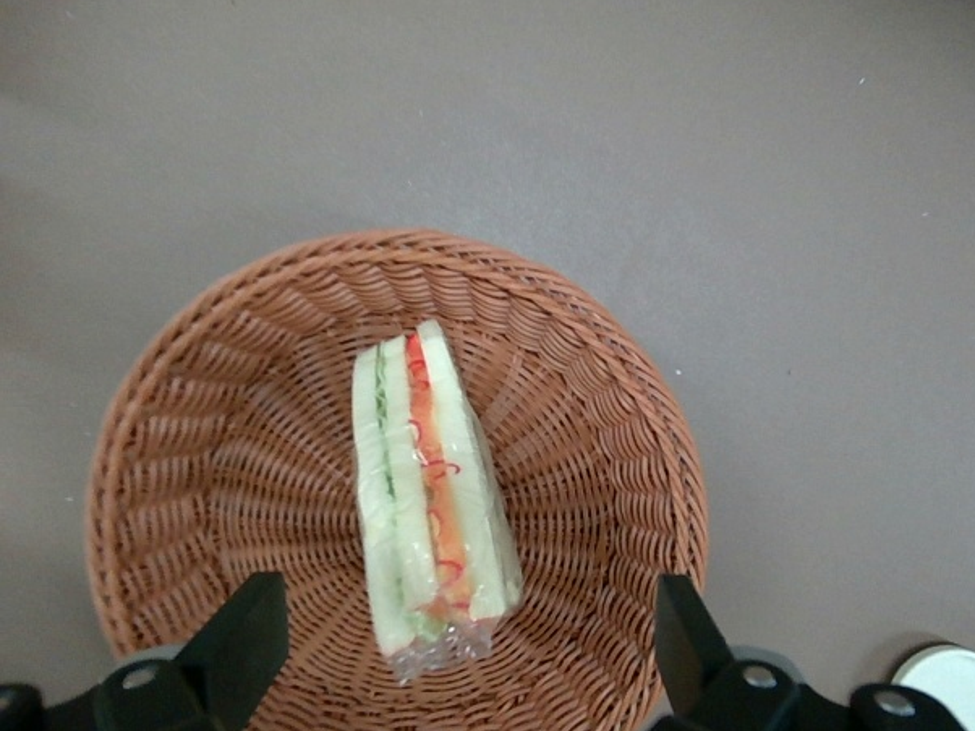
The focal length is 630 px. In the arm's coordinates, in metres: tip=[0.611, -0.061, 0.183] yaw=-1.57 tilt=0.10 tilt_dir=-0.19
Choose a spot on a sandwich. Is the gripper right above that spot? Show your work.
Sandwich: pixel (423, 490)
Spot straight below the gripper: (486, 503)
Gap right in the image ≈ -0.025 m
Gap up in the image ≈ 0.005 m
Image right, in the arm's axes = (cos(yaw), sin(yaw)) = (cos(-1.57), sin(-1.57)) = (0.001, -1.000)
Image up, in the arm's axes = (-sin(yaw), cos(yaw)) = (1.000, 0.001)
Move = gap right * image right + gap up * image up = -0.025 * (0.001, -1.000) + 0.005 * (1.000, 0.001) = (0.005, 0.025) m
Goal = tip + move = (0.611, -0.061) + (0.005, 0.025) = (0.616, -0.036) m
Distance to move = sqrt(0.005^2 + 0.025^2) = 0.025 m
Lined up (within 0.02 m)? 0.025 >= 0.02, so no
